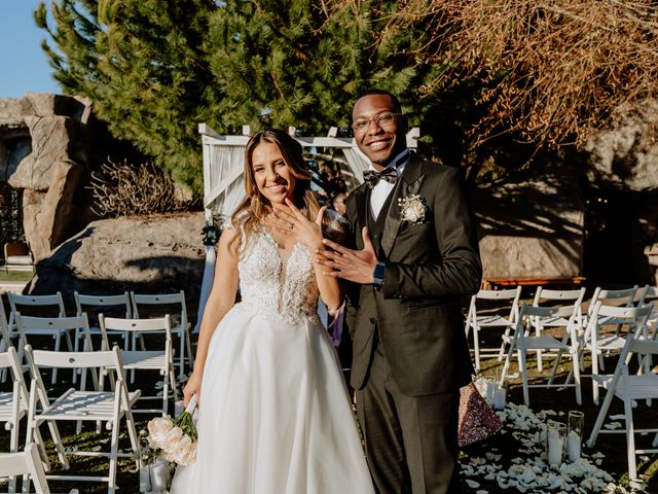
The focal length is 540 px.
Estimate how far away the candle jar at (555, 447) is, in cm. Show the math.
Edge pixels: (556, 421), (553, 467)
Physical size ≈ 33.8 cm
Size in the image = sqrt((556 - 553)^2 + (467 - 421)^2) = 46 px
Distance from the camera = focal length * physical size / size in the image = 540 * 33.8 / 46 = 396.8 cm
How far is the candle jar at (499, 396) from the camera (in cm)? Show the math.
Edge pixels: (500, 385), (498, 410)
Physical size ≈ 22.8 cm
Size in the image = sqrt((500 - 498)^2 + (410 - 385)^2) = 25 px
Distance from the camera = focal length * physical size / size in the image = 540 * 22.8 / 25 = 492.5 cm
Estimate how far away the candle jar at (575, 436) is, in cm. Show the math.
Edge pixels: (576, 410), (573, 461)
Physical size ≈ 37.9 cm
Size in the image = sqrt((576 - 573)^2 + (461 - 410)^2) = 51 px
Distance from the camera = focal length * physical size / size in the image = 540 * 37.9 / 51 = 401.3 cm
